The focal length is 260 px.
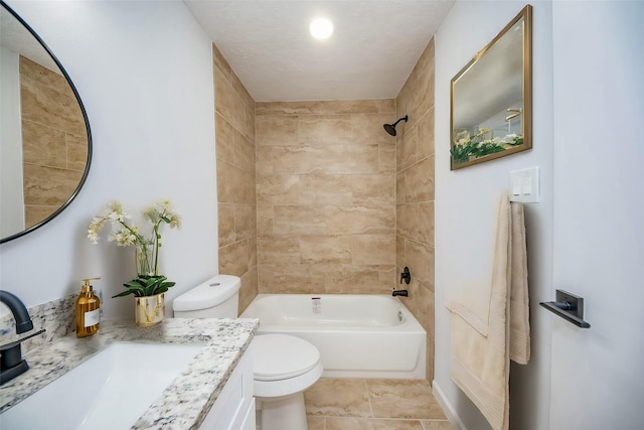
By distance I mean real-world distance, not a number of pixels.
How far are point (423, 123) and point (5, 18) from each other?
2.06 m

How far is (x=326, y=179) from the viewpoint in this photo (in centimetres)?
274

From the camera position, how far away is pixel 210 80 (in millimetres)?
1762

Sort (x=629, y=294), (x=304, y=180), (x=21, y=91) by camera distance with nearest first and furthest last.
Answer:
(x=629, y=294)
(x=21, y=91)
(x=304, y=180)

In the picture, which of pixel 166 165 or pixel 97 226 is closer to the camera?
pixel 97 226

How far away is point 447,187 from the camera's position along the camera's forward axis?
1.60 metres

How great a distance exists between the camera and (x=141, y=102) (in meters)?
1.12

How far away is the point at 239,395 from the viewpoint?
0.84 metres

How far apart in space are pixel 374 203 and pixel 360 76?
47.4 inches

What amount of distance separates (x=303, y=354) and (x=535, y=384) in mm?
1053

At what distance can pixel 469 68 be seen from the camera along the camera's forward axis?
1306mm

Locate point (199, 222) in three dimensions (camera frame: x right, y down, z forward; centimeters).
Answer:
(-75, 4, 159)

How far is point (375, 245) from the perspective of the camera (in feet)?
9.00

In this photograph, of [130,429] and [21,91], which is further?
[21,91]

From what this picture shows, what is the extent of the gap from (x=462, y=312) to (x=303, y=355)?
0.88 meters

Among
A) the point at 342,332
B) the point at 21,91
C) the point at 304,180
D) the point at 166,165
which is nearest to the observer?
the point at 21,91

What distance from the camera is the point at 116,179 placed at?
100cm

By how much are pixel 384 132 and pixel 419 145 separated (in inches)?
28.5

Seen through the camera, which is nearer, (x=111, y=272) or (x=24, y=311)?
(x=24, y=311)

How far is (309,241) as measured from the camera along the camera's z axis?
2.78 m

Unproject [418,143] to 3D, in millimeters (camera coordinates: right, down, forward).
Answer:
(767, -570, 2080)

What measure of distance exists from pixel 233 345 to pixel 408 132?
85.5 inches

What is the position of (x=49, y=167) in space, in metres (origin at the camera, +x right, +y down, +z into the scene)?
(-0.81, -0.14, 0.78)
